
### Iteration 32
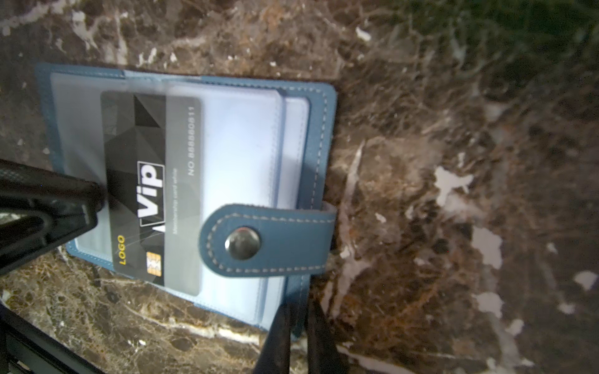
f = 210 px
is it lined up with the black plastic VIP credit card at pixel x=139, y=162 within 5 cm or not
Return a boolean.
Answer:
false
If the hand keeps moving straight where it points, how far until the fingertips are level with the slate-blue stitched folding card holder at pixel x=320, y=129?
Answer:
1.7 cm

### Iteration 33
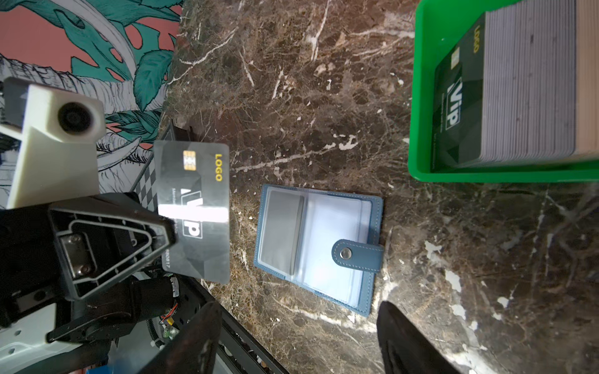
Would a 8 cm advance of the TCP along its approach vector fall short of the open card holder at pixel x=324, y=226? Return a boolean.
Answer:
true
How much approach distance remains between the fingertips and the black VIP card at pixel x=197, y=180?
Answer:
5.9 cm
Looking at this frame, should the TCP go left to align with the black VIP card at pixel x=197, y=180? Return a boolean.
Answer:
true

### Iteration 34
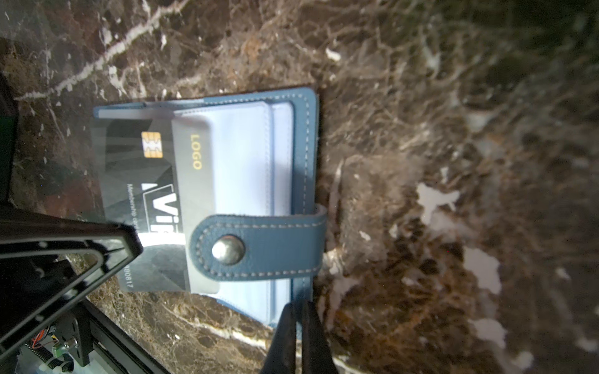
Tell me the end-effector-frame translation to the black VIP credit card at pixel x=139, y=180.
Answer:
7.8 cm left, 4.6 cm up, 3.5 cm forward
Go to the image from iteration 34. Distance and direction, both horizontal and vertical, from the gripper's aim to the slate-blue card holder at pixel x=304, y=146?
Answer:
0.4 cm right, 6.7 cm up
